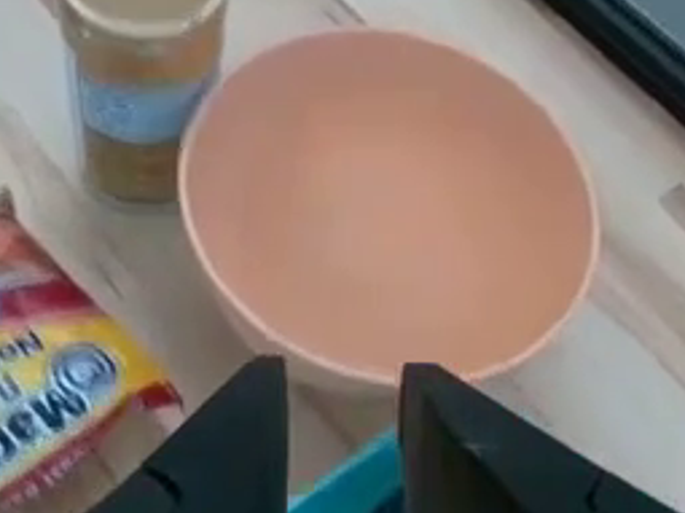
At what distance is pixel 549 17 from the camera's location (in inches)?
18.79

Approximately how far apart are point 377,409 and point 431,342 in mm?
34

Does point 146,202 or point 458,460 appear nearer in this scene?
point 458,460

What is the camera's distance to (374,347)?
34.4 centimetres

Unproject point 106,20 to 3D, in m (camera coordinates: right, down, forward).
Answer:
(-0.076, -0.076, 0.273)

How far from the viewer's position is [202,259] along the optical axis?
27.8cm

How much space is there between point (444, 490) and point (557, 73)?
401mm

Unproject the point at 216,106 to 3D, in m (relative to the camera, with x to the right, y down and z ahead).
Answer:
(-0.046, -0.054, 0.313)

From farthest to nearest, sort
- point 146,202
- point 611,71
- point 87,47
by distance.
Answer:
point 611,71 → point 146,202 → point 87,47

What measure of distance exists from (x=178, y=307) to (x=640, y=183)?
9.06 inches

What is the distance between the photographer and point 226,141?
0.327 metres

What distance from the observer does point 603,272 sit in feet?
1.315

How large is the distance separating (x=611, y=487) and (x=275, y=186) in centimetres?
29.5

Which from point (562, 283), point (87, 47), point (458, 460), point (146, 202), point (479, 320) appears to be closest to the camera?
point (458, 460)

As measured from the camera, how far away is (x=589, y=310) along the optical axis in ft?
1.279

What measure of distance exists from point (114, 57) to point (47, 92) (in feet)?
0.405

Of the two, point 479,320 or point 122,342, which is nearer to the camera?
point 122,342

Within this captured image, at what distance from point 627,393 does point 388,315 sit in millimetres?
106

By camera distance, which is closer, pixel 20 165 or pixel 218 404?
pixel 218 404

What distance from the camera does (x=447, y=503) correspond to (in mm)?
85

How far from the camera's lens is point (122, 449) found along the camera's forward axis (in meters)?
0.318

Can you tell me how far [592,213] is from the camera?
31.9 cm

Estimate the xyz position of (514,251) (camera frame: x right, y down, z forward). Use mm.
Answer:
(65, -2, 344)
